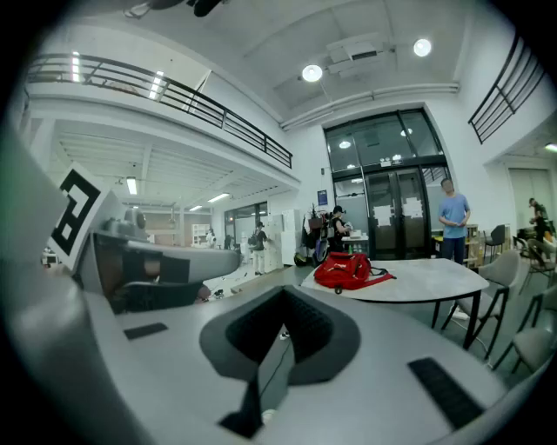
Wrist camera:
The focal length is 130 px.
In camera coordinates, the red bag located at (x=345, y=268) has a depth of 0.806 meters.
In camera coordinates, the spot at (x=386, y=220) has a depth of 3.006 meters.
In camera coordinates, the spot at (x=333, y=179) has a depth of 3.764 meters.
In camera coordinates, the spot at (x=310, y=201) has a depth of 3.856 meters.
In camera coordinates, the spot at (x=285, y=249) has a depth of 3.832 meters.
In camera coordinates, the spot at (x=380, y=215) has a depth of 3.097 meters.
